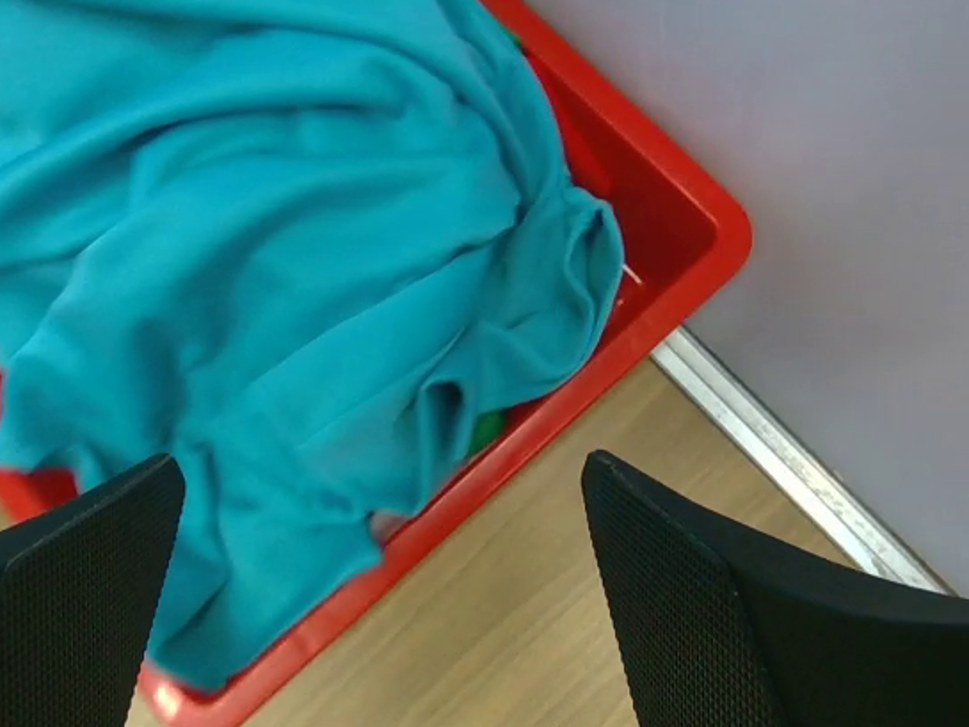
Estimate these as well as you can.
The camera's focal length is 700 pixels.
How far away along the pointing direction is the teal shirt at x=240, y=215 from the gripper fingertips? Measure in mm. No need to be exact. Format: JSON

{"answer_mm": 98}

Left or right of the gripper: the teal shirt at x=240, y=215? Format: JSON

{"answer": "left"}

